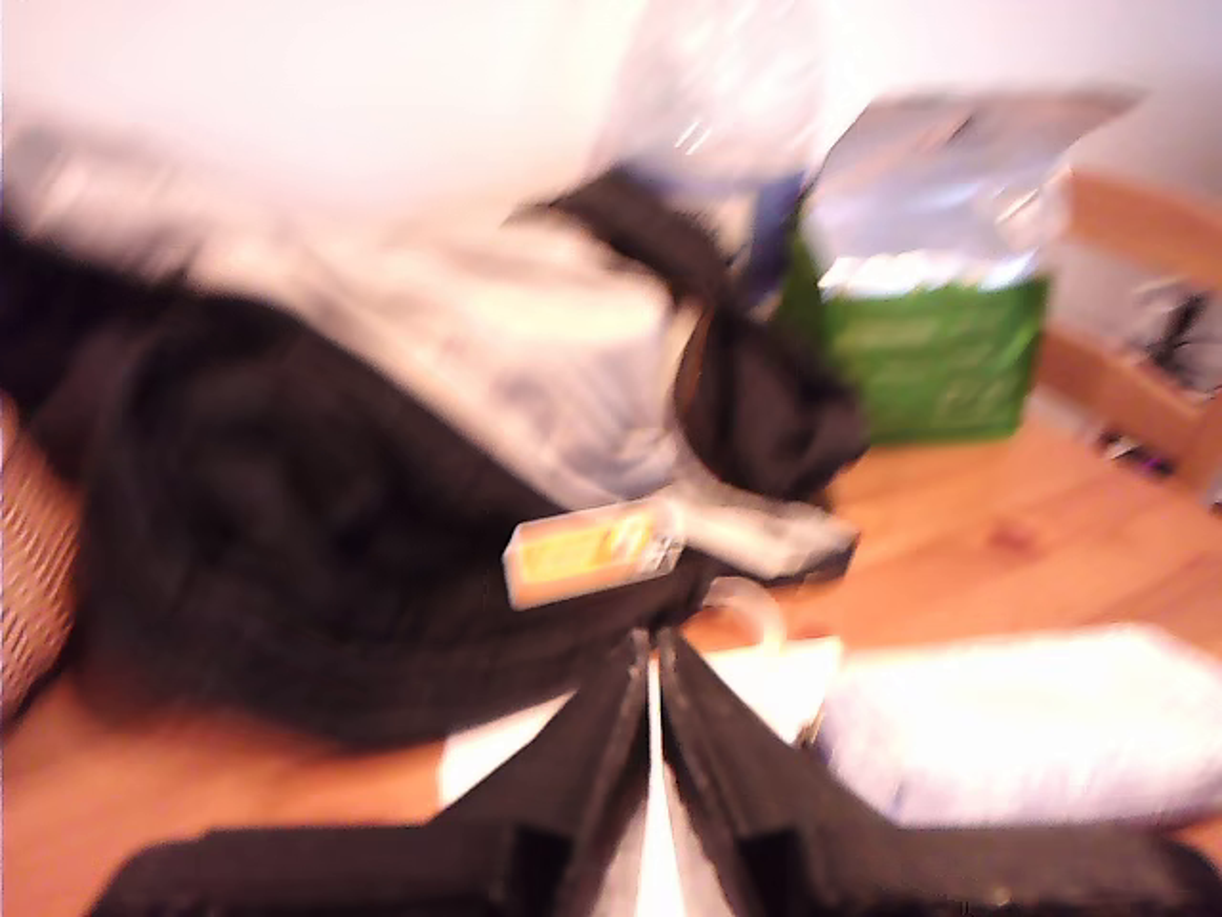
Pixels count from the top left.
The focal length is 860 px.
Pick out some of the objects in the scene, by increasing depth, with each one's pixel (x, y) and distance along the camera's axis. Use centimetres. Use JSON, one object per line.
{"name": "white plastic package", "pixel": [1121, 723], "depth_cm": 36.6}
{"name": "brown woven basket", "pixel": [39, 514], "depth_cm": 39.8}
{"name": "black and gray jacket", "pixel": [306, 459], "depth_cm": 42.2}
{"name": "white paper", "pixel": [785, 688], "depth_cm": 44.2}
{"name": "green and silver bag", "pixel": [917, 270], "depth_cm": 58.5}
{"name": "clear plastic bag", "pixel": [715, 107], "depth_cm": 64.2}
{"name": "wooden chair", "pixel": [1159, 230], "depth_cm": 71.4}

